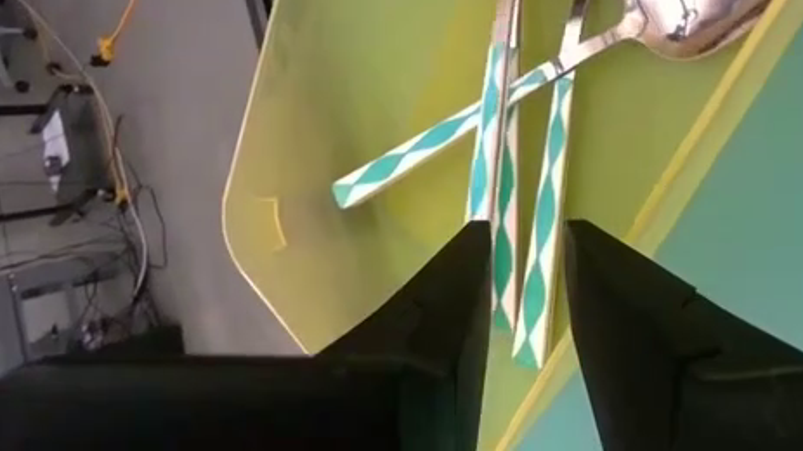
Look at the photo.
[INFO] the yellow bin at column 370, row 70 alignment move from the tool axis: 1.9 inches to the left / 0.4 inches up.
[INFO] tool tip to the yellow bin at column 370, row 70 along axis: 4.2 inches.
